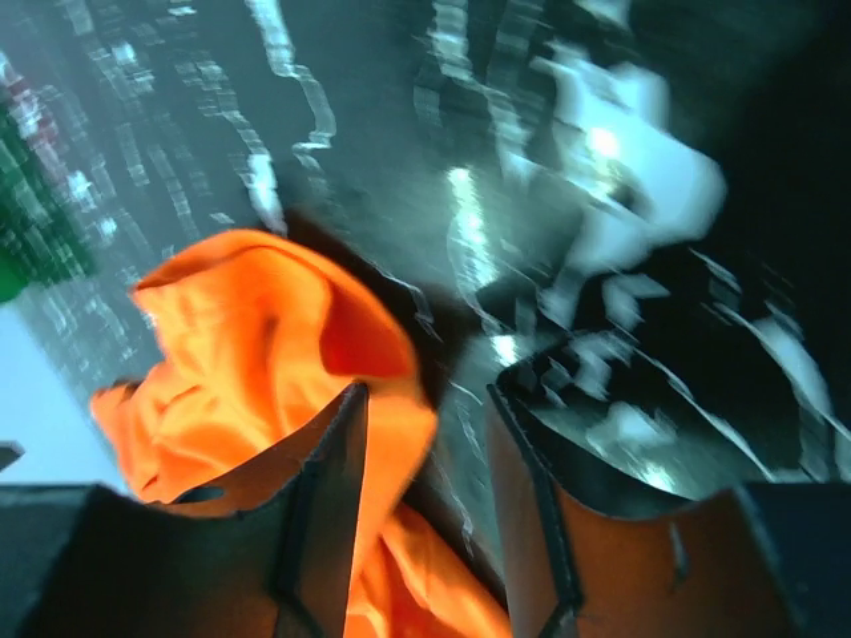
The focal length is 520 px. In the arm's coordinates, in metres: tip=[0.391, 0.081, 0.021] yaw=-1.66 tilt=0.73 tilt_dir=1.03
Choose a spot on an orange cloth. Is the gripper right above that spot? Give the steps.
Orange cloth: at (267, 328)
Where the gripper would land: (453, 369)
Offset right in the picture ≈ -0.077 m
Offset up in the picture ≈ -0.009 m, after correcting for the viewing angle (in raw pixels, the point is above the landing spot)
Picture right, in the arm's axes = (cos(yaw), sin(yaw)) = (cos(-1.66), sin(-1.66)) = (-0.089, -0.996)
Picture up, in the arm's axes = (-sin(yaw), cos(yaw)) = (0.996, -0.089)
Move = offset right * picture right + offset up * picture up = -0.077 * (-0.089, -0.996) + (-0.009) * (0.996, -0.089) = (-0.002, 0.077) m
Target = tip + move = (0.391, 0.081) + (-0.002, 0.077) = (0.389, 0.158) m
Length of the move = sqrt((-0.002)^2 + 0.077^2) = 0.077 m
Lined up (within 0.02 m)? 0.077 >= 0.02, so no
